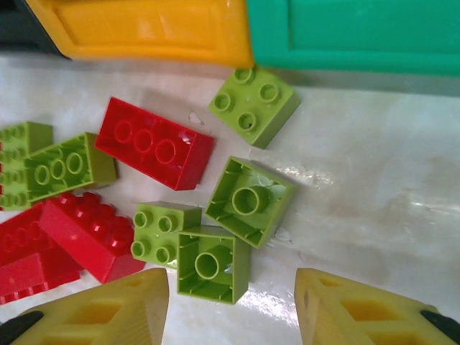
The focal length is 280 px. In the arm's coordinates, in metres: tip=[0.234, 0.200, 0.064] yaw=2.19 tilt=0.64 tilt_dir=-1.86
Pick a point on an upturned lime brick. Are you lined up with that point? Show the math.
Upturned lime brick: pixel (249, 202)
Going straight down, the gripper lands at: (277, 248)
Offset right in the picture ≈ -0.009 m
Offset up in the picture ≈ 0.025 m
Picture right, in the arm's axes = (cos(yaw), sin(yaw)) = (cos(2.19), sin(2.19)) = (-0.580, 0.814)
Picture up, in the arm's axes = (-sin(yaw), cos(yaw)) = (-0.814, -0.580)
Move = offset right * picture right + offset up * picture up = -0.009 * (-0.580, 0.814) + 0.025 * (-0.814, -0.580) = (-0.015, -0.022) m
Target = tip + move = (0.234, 0.200) + (-0.015, -0.022) = (0.219, 0.178) m
Length of the move = sqrt((-0.015)^2 + (-0.022)^2) = 0.027 m
Lined up (within 0.02 m)? 0.027 >= 0.02, so no
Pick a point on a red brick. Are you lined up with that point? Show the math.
Red brick: pixel (154, 144)
Going straight down, the gripper lands at: (277, 248)
Offset right in the picture ≈ -0.062 m
Offset up in the picture ≈ 0.055 m
Picture right, in the arm's axes = (cos(yaw), sin(yaw)) = (cos(2.19), sin(2.19)) = (-0.580, 0.814)
Picture up, in the arm's axes = (-sin(yaw), cos(yaw)) = (-0.814, -0.580)
Move = offset right * picture right + offset up * picture up = -0.062 * (-0.580, 0.814) + 0.055 * (-0.814, -0.580) = (-0.009, -0.082) m
Target = tip + move = (0.234, 0.200) + (-0.009, -0.082) = (0.225, 0.118) m
Length of the move = sqrt((-0.009)^2 + (-0.082)^2) = 0.082 m
Lined up (within 0.02 m)? 0.082 >= 0.02, so no
